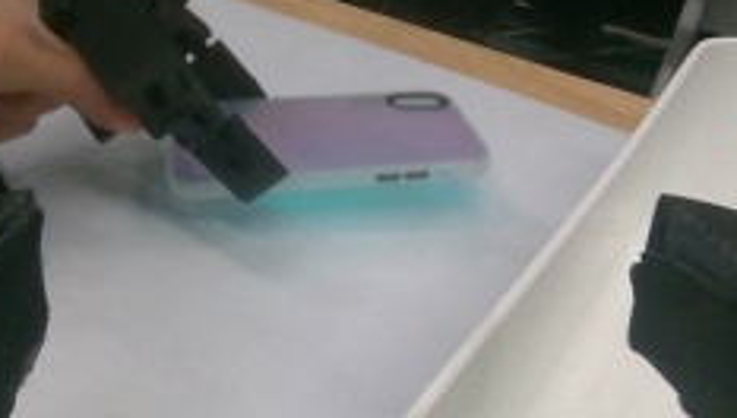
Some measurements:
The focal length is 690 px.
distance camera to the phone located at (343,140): 31.9 cm.
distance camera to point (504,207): 35.2 cm.
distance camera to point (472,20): 208.3 cm.
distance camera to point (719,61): 29.5 cm.
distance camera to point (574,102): 49.5 cm.
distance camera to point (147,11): 23.8 cm.
